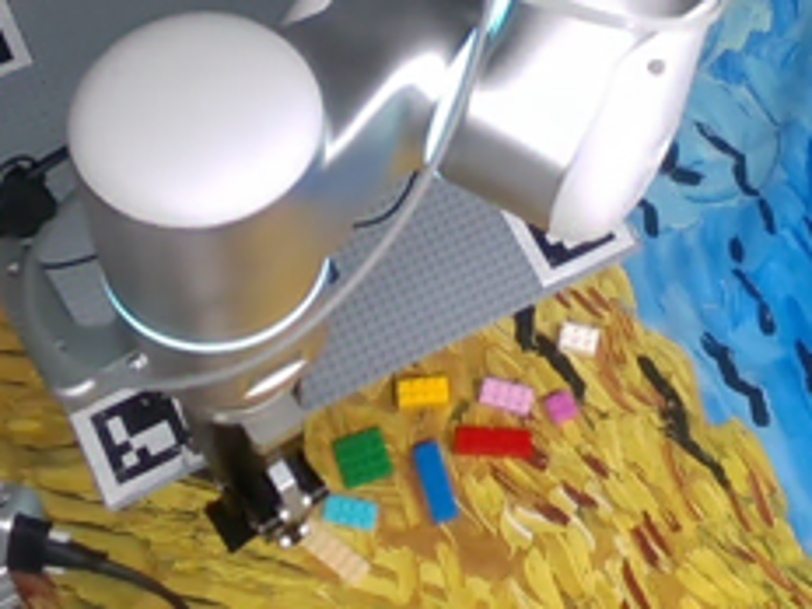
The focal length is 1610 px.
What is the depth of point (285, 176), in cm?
59.5
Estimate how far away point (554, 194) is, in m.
0.656
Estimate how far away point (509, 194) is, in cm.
66.9
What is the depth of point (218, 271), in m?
0.624
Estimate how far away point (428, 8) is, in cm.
65.4
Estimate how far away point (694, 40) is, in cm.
64.8
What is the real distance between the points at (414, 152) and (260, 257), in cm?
8.2
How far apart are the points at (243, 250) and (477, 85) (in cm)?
11.6
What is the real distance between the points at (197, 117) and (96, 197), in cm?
6.0
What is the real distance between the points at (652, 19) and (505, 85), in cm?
6.6
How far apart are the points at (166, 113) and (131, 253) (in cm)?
8.1
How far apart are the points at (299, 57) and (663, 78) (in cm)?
15.0
